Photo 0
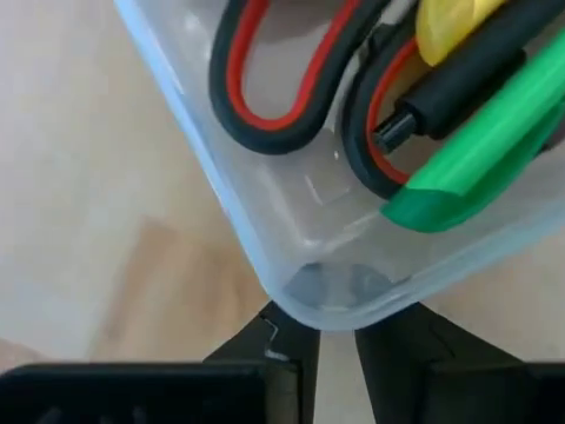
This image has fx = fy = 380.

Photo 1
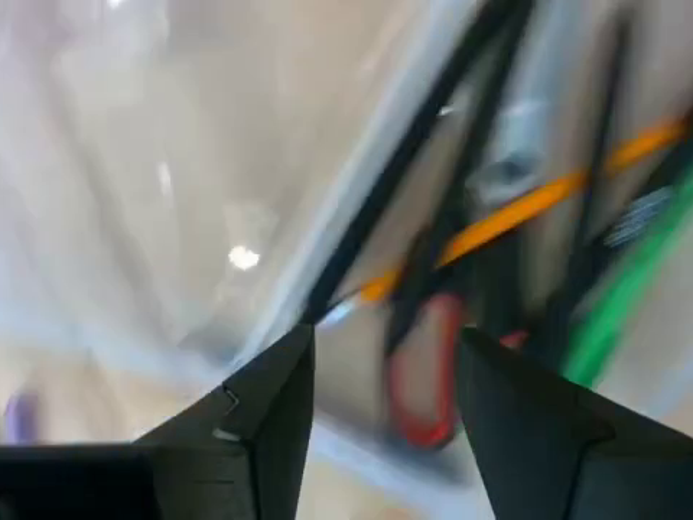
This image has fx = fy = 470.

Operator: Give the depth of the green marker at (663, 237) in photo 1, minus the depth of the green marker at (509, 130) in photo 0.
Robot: 105 mm
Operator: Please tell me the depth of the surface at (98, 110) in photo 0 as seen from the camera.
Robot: 92 mm
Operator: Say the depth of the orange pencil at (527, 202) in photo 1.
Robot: 172 mm
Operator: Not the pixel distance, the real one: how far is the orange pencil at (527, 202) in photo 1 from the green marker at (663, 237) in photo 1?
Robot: 54 mm
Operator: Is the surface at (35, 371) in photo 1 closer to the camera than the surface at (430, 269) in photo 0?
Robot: no
